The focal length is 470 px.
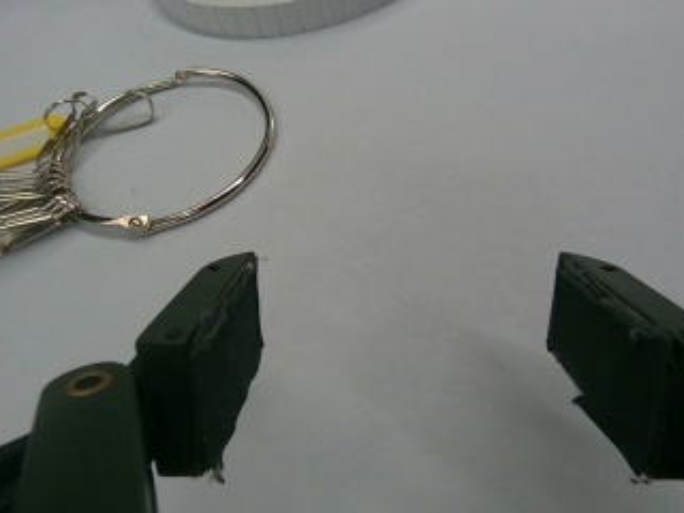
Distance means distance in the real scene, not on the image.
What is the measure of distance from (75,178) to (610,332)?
194 mm

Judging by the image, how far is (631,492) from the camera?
0.101 meters

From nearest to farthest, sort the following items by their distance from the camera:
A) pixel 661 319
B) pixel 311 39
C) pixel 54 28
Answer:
pixel 661 319 → pixel 311 39 → pixel 54 28

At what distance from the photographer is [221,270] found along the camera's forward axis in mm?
88

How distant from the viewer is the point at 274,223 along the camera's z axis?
0.160 m

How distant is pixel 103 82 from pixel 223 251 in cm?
12.8

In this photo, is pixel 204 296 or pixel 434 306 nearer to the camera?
pixel 204 296

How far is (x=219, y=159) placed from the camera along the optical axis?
0.595 feet

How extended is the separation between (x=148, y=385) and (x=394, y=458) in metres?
0.070

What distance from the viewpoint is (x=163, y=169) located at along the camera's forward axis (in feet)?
0.603

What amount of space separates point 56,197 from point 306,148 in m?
0.093

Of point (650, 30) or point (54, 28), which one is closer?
point (650, 30)

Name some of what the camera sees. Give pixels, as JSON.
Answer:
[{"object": "large metal key ring", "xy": [201, 150]}]

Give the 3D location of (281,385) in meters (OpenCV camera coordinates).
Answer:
(-0.017, 0.036, 0.129)

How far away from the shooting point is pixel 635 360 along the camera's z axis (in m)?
0.067

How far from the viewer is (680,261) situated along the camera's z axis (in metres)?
0.128

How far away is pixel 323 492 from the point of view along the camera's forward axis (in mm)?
113

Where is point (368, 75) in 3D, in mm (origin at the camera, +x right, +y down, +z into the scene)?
(11, -75, 194)
